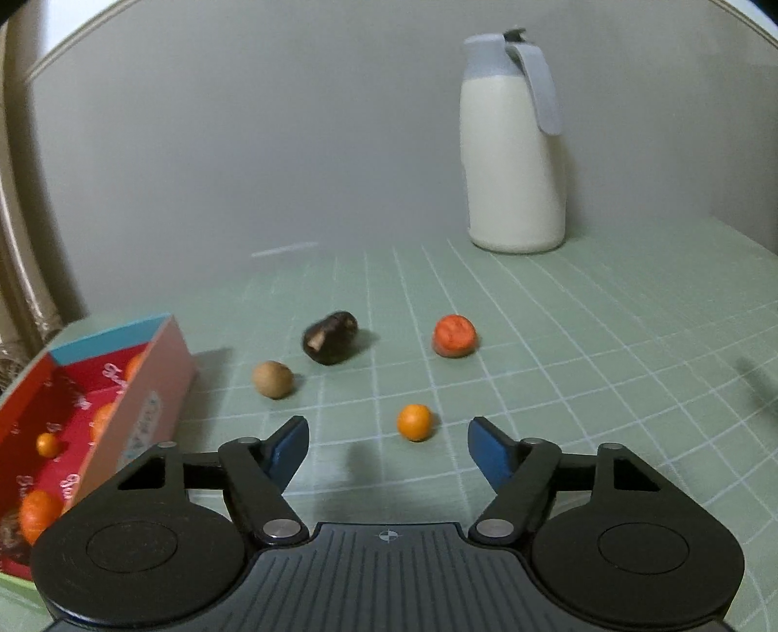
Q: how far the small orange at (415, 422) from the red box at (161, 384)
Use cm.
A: 17.4 centimetres
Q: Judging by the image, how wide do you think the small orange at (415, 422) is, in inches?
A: 0.8 inches
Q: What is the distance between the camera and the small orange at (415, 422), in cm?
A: 18.8 centimetres
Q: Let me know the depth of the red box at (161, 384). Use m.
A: 0.216 metres
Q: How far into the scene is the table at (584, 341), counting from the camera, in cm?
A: 24.6 centimetres
